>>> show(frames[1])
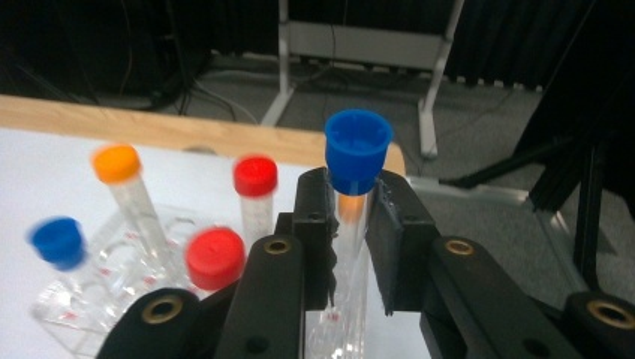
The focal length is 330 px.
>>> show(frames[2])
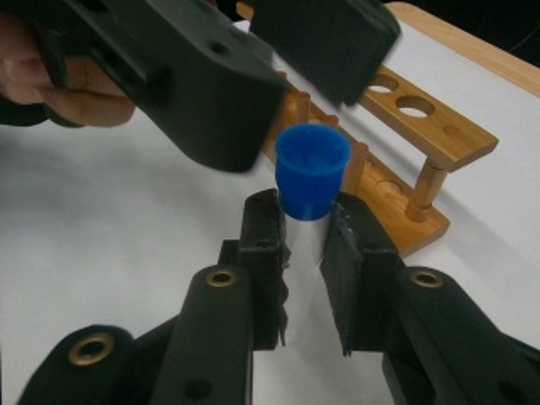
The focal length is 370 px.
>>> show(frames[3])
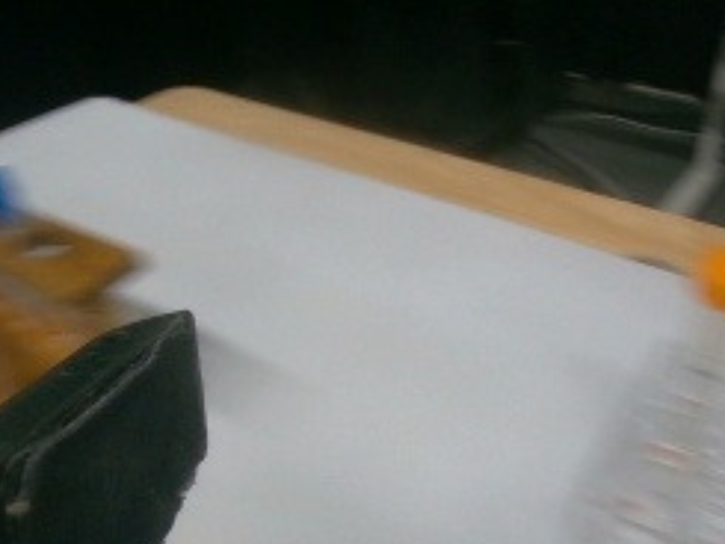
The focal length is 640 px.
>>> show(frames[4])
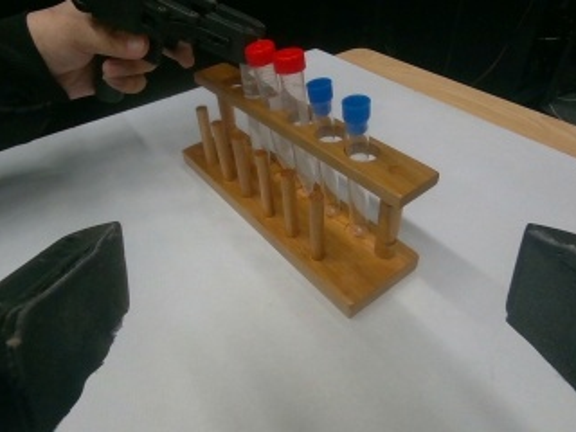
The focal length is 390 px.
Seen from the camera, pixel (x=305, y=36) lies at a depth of 1424 millimetres.
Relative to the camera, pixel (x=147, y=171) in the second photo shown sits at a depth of 301 millimetres.
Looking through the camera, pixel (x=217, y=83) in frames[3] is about 1698 millimetres away.
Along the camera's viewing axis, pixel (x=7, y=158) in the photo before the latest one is 579 millimetres out.
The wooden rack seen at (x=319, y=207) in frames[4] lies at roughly 246 millimetres from the camera.
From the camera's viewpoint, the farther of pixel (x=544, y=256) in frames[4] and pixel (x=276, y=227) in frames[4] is pixel (x=276, y=227) in frames[4].
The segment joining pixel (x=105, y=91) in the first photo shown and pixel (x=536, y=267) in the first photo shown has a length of 1830 millimetres.
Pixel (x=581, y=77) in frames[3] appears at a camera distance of 2161 millimetres.
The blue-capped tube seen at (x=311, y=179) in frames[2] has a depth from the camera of 73 millimetres.
